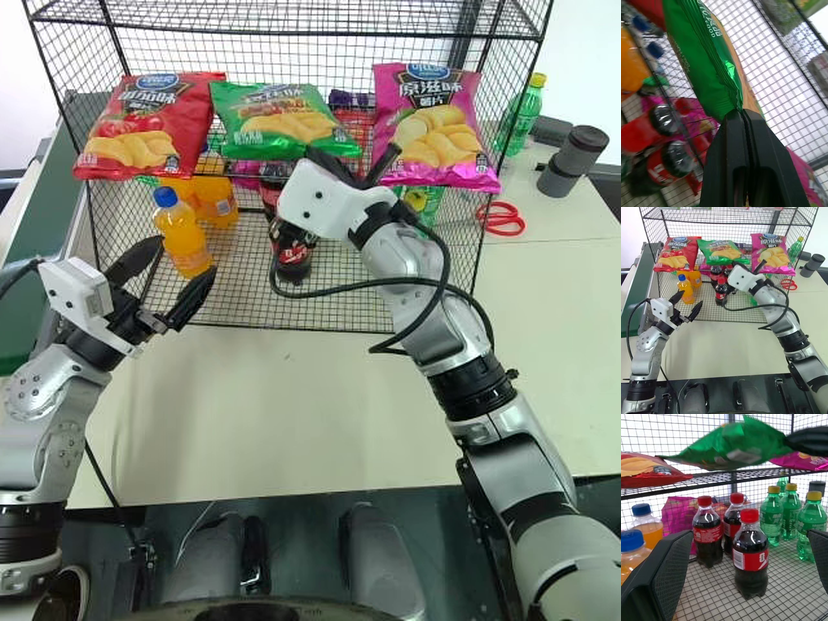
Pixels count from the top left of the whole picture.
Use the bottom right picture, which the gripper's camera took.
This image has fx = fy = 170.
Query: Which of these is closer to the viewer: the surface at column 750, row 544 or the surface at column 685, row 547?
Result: Closer: the surface at column 685, row 547
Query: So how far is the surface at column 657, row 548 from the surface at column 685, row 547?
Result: Estimated: 2.0 cm.
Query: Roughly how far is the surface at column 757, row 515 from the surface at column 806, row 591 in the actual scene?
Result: The distance is about 17.4 cm.
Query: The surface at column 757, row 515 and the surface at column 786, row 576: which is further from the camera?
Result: My answer is the surface at column 786, row 576.
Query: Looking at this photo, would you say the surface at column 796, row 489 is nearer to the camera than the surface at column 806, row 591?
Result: no
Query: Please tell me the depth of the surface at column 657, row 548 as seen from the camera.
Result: Maybe 7.5 cm.
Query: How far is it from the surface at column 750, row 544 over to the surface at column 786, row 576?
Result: Close to 14.0 cm.
